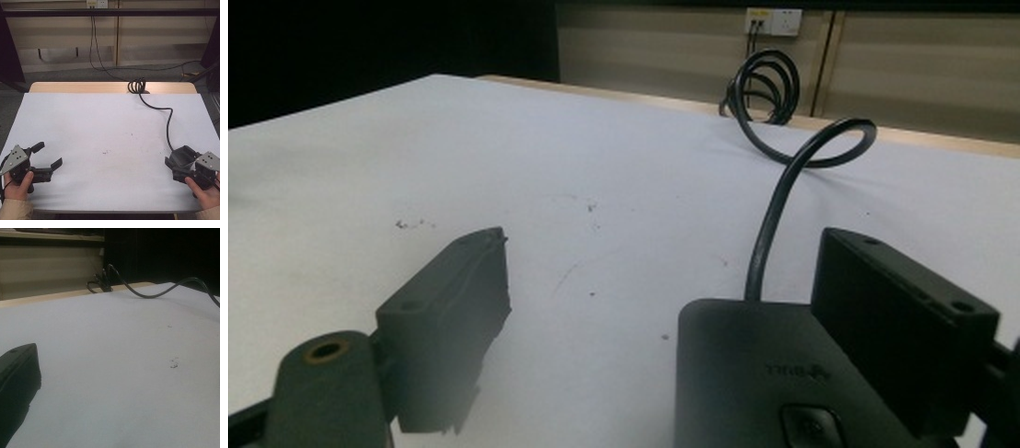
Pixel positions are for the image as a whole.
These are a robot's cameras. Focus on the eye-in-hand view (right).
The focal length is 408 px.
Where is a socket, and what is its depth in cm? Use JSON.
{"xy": [774, 21], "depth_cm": 131.6}
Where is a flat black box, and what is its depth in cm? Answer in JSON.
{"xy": [777, 383], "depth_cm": 9.7}
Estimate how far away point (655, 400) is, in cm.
15.9
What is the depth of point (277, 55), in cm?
76.5
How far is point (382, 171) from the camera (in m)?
0.347
